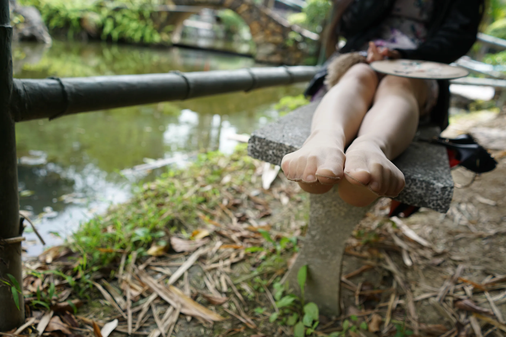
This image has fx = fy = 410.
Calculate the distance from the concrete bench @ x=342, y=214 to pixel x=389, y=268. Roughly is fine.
25 centimetres
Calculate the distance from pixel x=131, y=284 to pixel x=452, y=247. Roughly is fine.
73 centimetres
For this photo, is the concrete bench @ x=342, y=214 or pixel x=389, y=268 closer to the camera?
the concrete bench @ x=342, y=214
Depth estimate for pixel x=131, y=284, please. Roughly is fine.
77 centimetres
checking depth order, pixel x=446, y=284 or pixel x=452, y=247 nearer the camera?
pixel x=446, y=284
